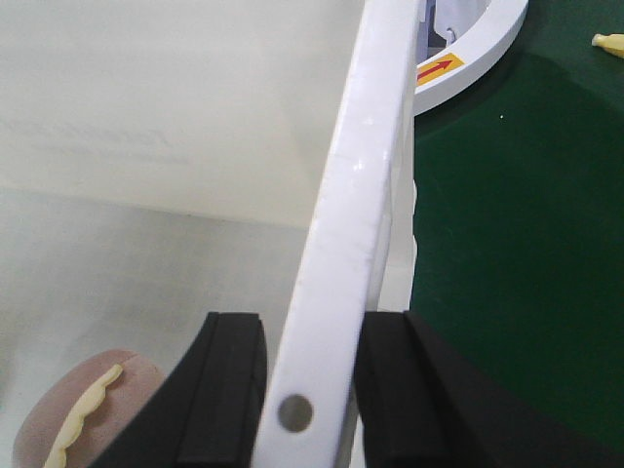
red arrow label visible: yes
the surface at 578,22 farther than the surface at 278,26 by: 365 mm
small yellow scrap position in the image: 608,40
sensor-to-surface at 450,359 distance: 87 mm
